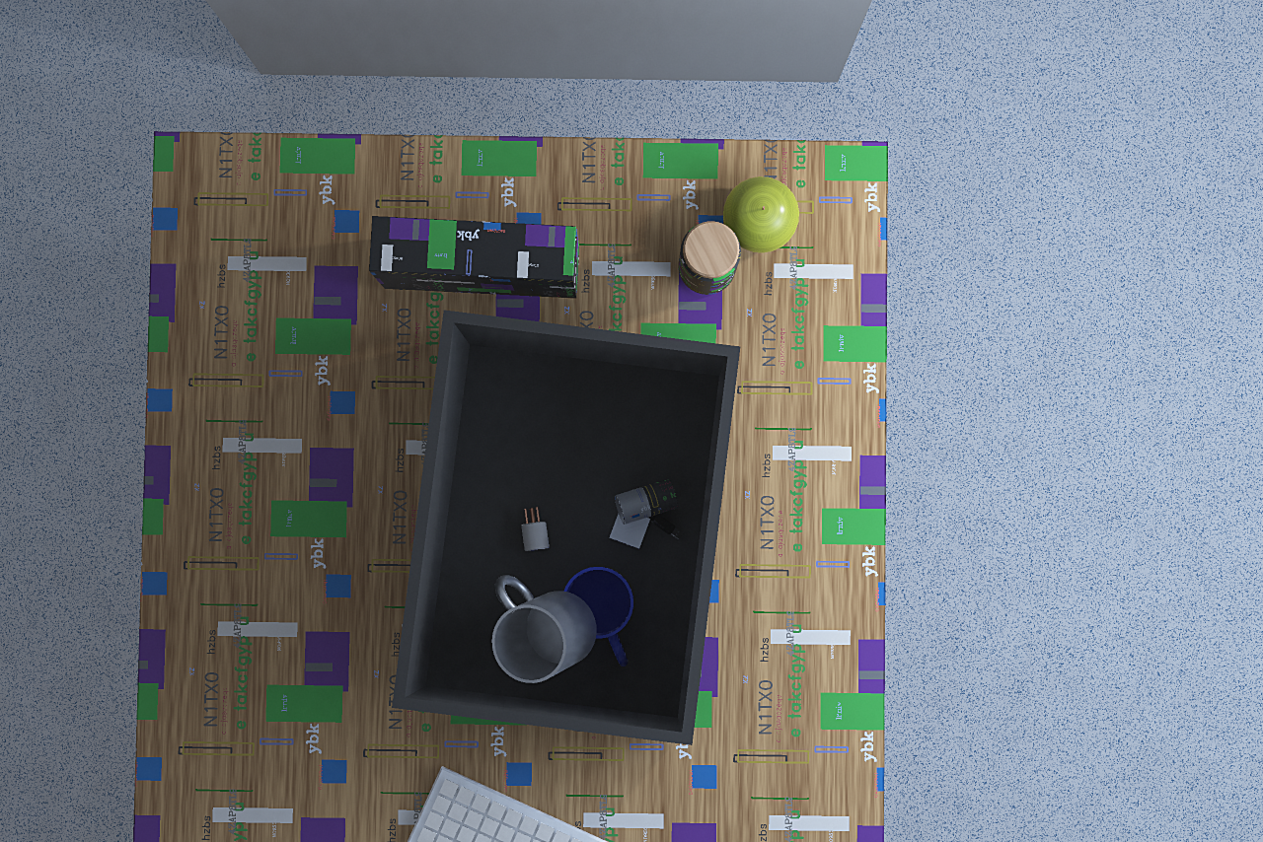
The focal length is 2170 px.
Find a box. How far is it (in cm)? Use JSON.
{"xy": [475, 256], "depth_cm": 225.9}
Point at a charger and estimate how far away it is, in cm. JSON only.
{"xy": [535, 532], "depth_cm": 234.3}
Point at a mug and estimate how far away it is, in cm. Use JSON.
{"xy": [605, 602], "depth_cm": 237.1}
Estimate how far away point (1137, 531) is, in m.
3.105
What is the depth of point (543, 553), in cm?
237.9
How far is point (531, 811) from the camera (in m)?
2.349
